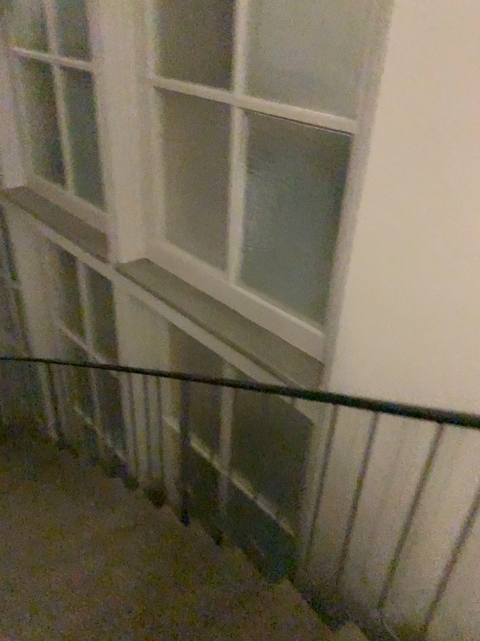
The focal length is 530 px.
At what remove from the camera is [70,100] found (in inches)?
129

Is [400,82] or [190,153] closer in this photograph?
[400,82]

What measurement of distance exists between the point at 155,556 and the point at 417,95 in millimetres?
2197

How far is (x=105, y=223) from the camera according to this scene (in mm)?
3053

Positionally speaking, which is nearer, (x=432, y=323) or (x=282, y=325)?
(x=432, y=323)

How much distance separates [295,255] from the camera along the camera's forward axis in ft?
7.32

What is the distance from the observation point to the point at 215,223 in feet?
8.65

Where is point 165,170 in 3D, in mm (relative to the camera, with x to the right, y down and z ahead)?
(-383, -740, 2744)

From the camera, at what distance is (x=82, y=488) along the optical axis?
11.6 feet

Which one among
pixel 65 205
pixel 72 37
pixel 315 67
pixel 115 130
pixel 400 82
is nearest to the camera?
pixel 400 82

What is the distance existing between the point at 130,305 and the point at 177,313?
2.93 ft

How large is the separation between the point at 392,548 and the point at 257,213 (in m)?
1.44

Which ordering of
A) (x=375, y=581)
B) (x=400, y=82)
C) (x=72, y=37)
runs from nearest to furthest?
(x=400, y=82)
(x=375, y=581)
(x=72, y=37)

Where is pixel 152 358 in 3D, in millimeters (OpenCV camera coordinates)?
(-553, 284, 3393)

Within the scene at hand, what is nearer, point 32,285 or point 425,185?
point 425,185

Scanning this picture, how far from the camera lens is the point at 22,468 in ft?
13.3

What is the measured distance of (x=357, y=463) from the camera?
198 centimetres

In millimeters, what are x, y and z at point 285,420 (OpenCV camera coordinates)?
(195, 455, 2256)

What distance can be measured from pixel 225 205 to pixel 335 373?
99cm

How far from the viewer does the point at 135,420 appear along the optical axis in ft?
12.3

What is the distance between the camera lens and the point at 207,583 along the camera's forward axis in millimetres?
2148

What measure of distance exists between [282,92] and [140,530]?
2208 millimetres

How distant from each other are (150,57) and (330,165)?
115 centimetres
